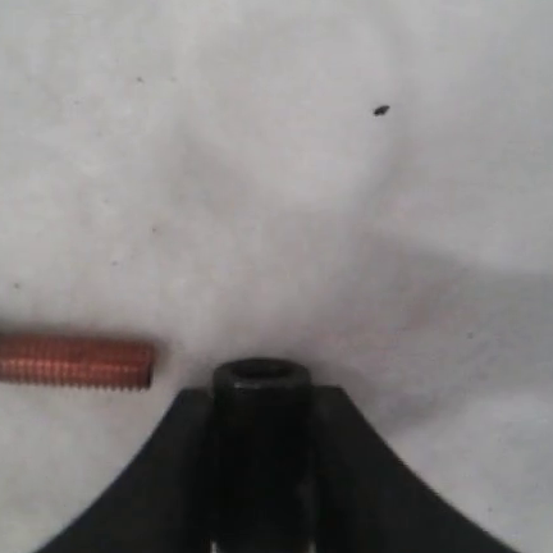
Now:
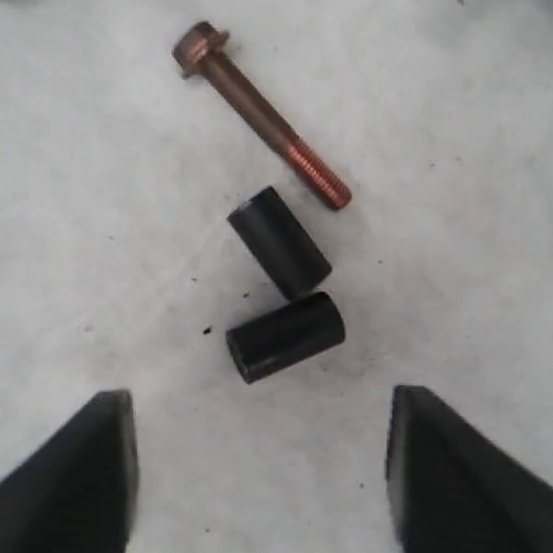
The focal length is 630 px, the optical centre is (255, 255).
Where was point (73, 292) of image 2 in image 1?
out of view
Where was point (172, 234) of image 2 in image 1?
out of view
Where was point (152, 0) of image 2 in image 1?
out of view
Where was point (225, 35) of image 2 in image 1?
out of view
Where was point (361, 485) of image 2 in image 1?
out of view
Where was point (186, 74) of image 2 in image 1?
out of view
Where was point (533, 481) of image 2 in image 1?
on the gripper
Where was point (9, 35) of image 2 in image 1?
out of view
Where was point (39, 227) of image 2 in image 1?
out of view
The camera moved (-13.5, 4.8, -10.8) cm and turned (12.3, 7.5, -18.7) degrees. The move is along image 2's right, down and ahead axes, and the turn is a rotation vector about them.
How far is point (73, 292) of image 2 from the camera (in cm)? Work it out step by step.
In image 1: out of view, so can't triangulate
Estimated depth ≈ 19.2 cm
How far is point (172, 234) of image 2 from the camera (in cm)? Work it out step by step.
In image 1: out of view, so can't triangulate
Estimated depth ≈ 20.0 cm
